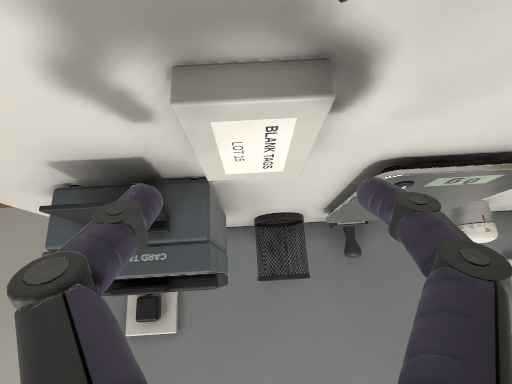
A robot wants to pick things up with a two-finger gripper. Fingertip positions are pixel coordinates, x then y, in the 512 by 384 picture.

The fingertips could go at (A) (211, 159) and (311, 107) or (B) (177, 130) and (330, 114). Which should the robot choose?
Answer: B

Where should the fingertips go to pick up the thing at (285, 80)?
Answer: [[176, 130], [328, 122]]

